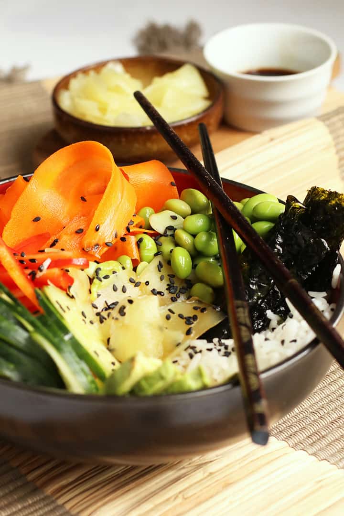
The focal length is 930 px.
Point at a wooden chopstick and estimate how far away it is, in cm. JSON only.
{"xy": [237, 311], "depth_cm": 41.5}
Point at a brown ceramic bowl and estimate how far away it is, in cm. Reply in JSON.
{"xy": [146, 134], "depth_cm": 64.4}
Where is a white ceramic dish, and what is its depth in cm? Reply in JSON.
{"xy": [271, 90], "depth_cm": 69.7}
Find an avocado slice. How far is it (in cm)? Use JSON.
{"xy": [130, 374], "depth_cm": 39.5}
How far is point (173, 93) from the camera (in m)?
0.690
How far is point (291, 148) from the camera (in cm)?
66.4
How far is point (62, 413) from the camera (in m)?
0.398
